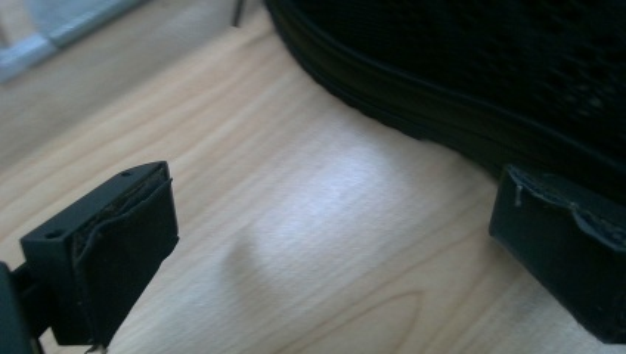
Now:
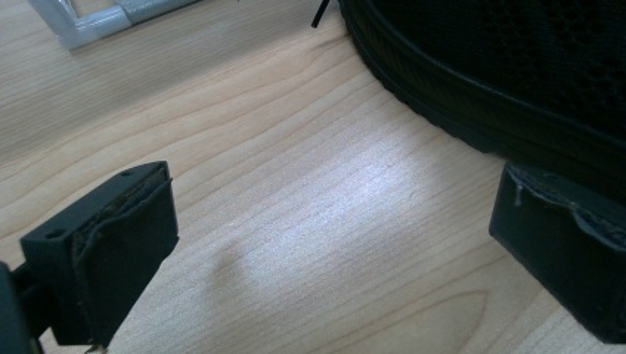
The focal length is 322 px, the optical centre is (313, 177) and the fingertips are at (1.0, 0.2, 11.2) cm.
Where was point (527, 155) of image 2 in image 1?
[459, 140]
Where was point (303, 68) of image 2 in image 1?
[231, 72]
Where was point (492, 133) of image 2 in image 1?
[420, 120]
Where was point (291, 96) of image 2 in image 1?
[220, 104]
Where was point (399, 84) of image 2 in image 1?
[326, 78]
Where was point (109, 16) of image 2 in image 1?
[33, 46]
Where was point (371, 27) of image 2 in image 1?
[289, 21]
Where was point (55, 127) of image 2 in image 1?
out of view
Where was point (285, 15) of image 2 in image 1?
[213, 16]
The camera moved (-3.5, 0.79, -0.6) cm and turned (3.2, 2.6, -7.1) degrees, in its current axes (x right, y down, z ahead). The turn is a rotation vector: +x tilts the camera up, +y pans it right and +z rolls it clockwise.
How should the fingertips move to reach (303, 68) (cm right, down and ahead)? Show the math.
Match in image 1: (231, 72)
Lens distortion: small
With the camera's turn undone = (231, 72) rotated by (-3.2, -2.6, 7.1) degrees = (229, 80)
Shift in x = 229 - 303 = -74 px
Pixels from centre = 229 - 313 = -84 px
Depth = (focal length * move right - pixels from centre * move ahead) / shift = (322 * (-3.5) - (-84) * (-0.6)) / (-74) = (-1127 - 50.4) / (-74) = -1177.4 / (-74) = 15.9 cm
Right of the camera = (x - centre x) * depth / focal length = (303 - 313) * 15.9 / 322 = -0.5 cm
Down from the camera = (y - centre y) * depth / focal length = (68 - 177) * 15.9 / 322 = -5.4 cm
Offset = (right, down, depth) - fingertips = (-0.5, -5.4, 15.9) - (1.0, 0.2, 11.2) = (-1.5, -5.6, 4.7) cm
Between the fingers? no
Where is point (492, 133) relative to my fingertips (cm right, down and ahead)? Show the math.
Match in image 1: (420, 120)
Lens distortion: small
With the camera's turn undone = (420, 120) rotated by (-3.2, -2.6, 7.1) degrees = (408, 151)
Shift in x = 408 - 492 = -84 px
Pixels from centre = 408 - 313 = 95 px
Depth = (focal length * move right - pixels from centre * move ahead) / shift = (322 * (-3.5) - 95 * (-0.6)) / (-84) = (-1127 - (-57)) / (-84) = -1070 / (-84) = 12.7 cm
Right of the camera = (x - centre x) * depth / focal length = (492 - 313) * 12.7 / 322 = 7.1 cm
Down from the camera = (y - centre y) * depth / focal length = (133 - 177) * 12.7 / 322 = -1.7 cm
Offset = (right, down, depth) - fingertips = (7.1, -1.7, 12.7) - (1.0, 0.2, 11.2) = (6.1, -1.9, 1.5) cm
Between the fingers? no
